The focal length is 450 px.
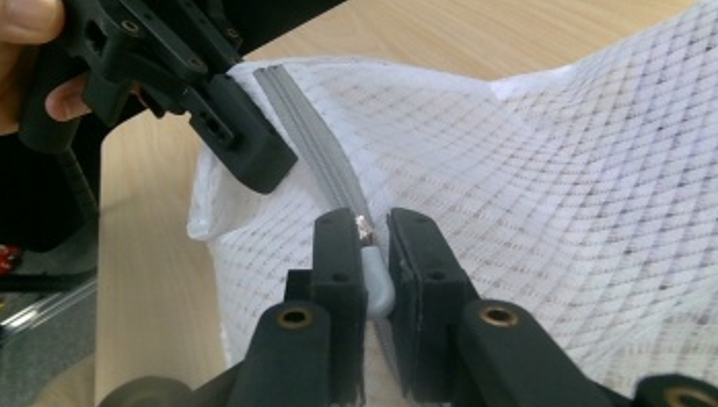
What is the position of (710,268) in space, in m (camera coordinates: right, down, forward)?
(0.122, 0.023, 0.161)

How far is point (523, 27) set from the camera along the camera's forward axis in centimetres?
31.9

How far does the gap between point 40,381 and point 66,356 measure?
0.085m

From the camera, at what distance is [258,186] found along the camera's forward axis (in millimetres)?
146

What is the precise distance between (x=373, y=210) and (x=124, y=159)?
1.090 feet

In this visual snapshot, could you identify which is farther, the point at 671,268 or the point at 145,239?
the point at 145,239

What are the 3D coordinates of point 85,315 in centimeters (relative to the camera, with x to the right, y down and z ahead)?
(-77.3, 31.7, 120.3)

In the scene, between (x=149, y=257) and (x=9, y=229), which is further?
(x=9, y=229)

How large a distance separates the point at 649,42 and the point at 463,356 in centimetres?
21.0

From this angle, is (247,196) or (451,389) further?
(247,196)

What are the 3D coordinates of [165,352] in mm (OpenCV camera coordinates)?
(-101, 78, 225)

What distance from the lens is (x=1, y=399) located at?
1.093 meters

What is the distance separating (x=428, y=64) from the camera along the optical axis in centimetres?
32.5

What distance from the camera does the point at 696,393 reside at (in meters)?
0.056

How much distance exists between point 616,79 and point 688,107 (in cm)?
3.4

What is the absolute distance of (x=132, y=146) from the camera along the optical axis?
38.4cm

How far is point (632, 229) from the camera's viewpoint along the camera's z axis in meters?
0.182

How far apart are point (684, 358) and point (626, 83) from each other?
0.422 ft

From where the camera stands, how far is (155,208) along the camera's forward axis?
0.311 m

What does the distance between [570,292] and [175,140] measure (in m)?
0.317

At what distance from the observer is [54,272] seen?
52.42 inches

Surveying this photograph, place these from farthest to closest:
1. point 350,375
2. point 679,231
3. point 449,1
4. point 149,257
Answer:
point 449,1 > point 149,257 > point 679,231 > point 350,375

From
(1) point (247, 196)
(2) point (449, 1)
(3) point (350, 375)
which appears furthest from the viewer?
(2) point (449, 1)
